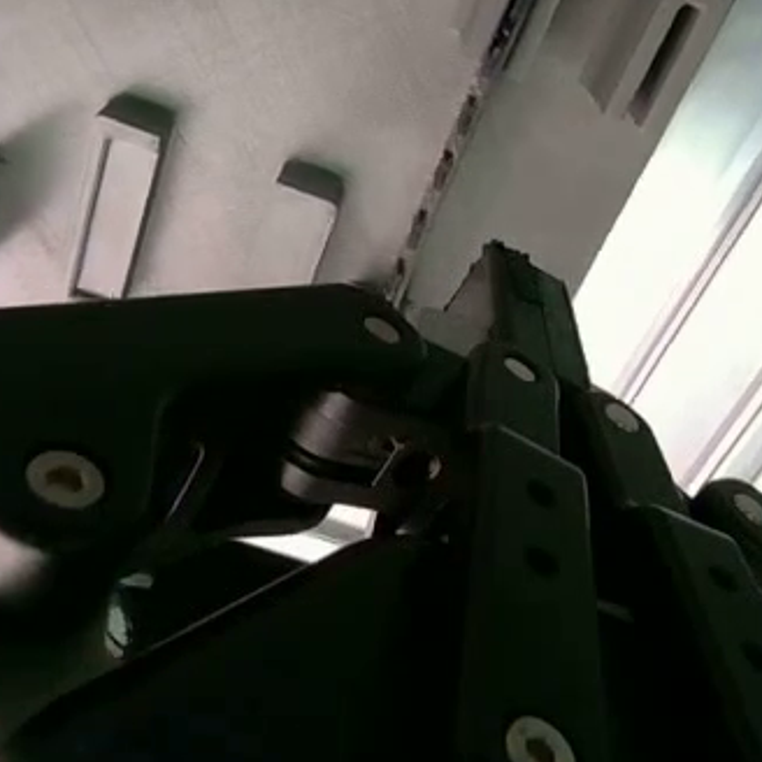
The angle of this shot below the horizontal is 58°.
